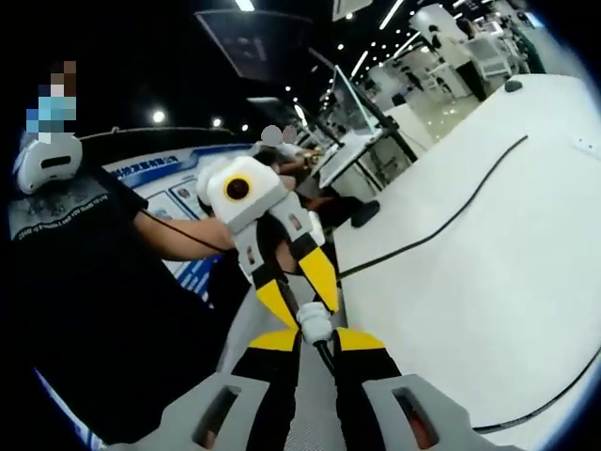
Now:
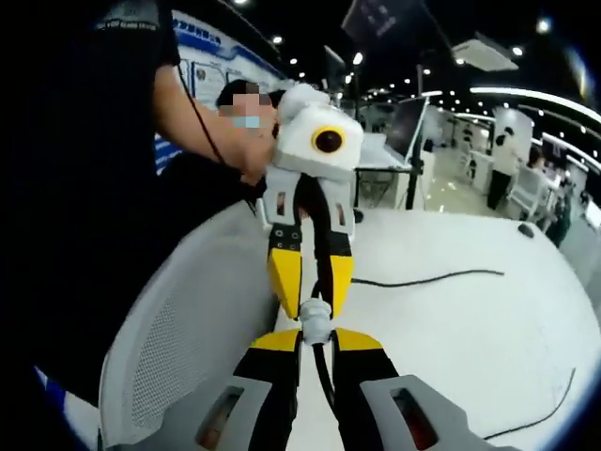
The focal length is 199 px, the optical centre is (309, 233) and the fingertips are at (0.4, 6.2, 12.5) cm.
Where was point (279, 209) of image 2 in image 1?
[251, 260]
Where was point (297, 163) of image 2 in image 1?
[242, 220]
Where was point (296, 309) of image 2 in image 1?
[293, 322]
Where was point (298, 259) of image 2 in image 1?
[275, 286]
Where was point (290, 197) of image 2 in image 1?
[255, 245]
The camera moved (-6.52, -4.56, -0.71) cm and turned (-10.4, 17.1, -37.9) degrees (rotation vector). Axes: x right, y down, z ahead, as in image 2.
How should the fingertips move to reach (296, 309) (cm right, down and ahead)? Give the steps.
Same point in image 1: (293, 322)
Lens distortion: small
Without the rotation = (293, 322) rotated by (10.4, -17.1, 37.9) degrees = (192, 242)
Disparity in x = 192 − 296 = -104 px
Pixels from centre = 192 − 309 = -117 px
Depth = (focal length × move right − pixels from centre × move ahead) ÷ disparity = (199 × (-6.52) − (-117) × (-0.71)) ÷ (-104) = (-1297.48 − 83.07) ÷ (-104) = -1380.55 ÷ (-104) = 13.3 cm
Right of the camera ≈ -1.0 cm
Down from the camera ≈ 5.4 cm
Offset = (right, down, depth) − fingertips = (-1.0, 5.4, 13.3) − (0.4, 6.2, 12.5) = (-1.4, -0.8, 0.8) cm
Would closing now pinch that exact spot? maybe
